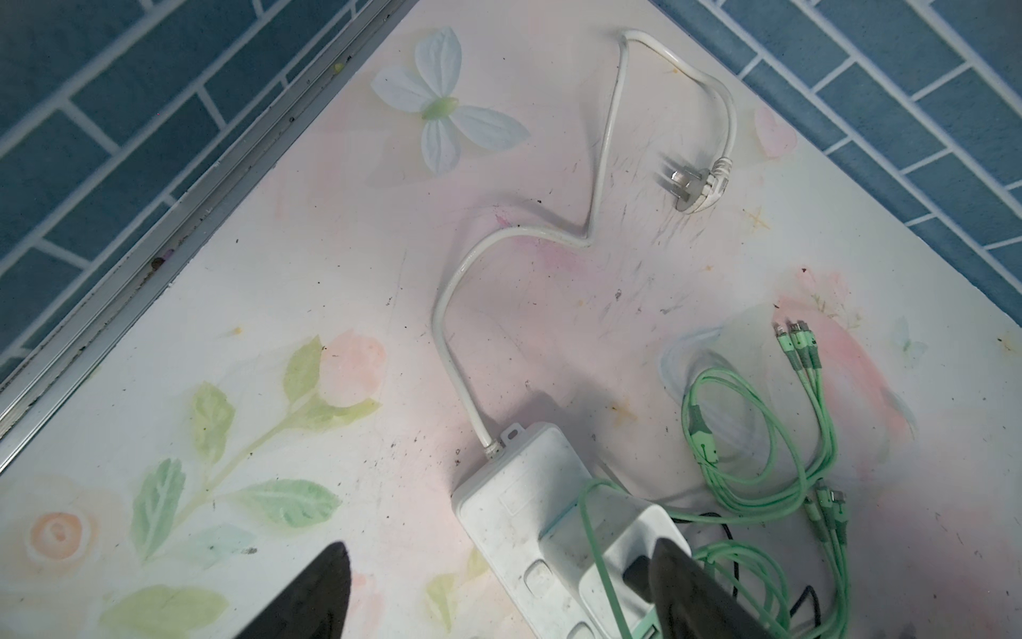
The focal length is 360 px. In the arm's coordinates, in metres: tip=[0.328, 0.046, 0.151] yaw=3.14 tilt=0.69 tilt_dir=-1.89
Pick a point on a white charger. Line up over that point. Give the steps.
White charger: at (624, 552)
Spot straight below the gripper: (437, 475)
Gap right in the image ≈ 0.074 m
Gap up in the image ≈ -0.022 m
Image right, in the arm's axes = (cos(yaw), sin(yaw)) = (cos(3.14), sin(3.14)) = (-1.000, 0.002)
Image up, in the arm's axes = (-sin(yaw), cos(yaw)) = (-0.002, -1.000)
Move = gap right * image right + gap up * image up = 0.074 * (-1.000, 0.002) + (-0.022) * (-0.002, -1.000) = (-0.074, 0.022) m
Target = tip + move = (0.328, 0.046) + (-0.074, 0.022) = (0.254, 0.068) m
Length of the move = sqrt((-0.074)^2 + 0.022^2) = 0.077 m
Lined up before moving (within 0.02 m)? 0.077 >= 0.02, so no
